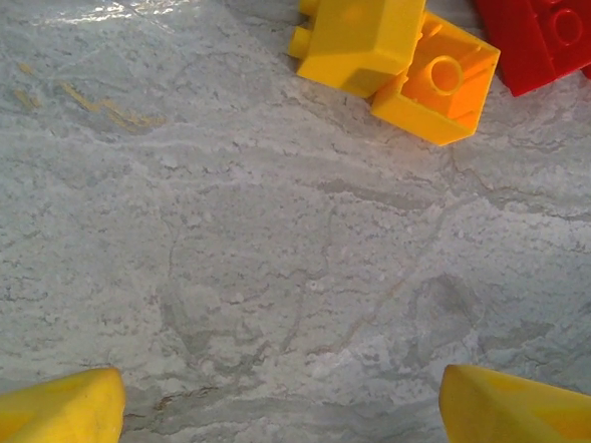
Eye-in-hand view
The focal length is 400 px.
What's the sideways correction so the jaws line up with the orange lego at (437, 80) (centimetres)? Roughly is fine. About 5 centimetres to the right, I think.
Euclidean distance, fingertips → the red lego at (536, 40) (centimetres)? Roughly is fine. Close to 15 centimetres.
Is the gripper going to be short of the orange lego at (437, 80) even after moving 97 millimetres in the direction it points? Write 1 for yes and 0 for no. 0
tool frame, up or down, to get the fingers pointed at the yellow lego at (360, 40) Shift up.
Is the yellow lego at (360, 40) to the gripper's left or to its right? Hmm, right.
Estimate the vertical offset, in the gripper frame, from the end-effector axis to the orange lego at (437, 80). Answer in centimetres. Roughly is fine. It's 6 centimetres up.
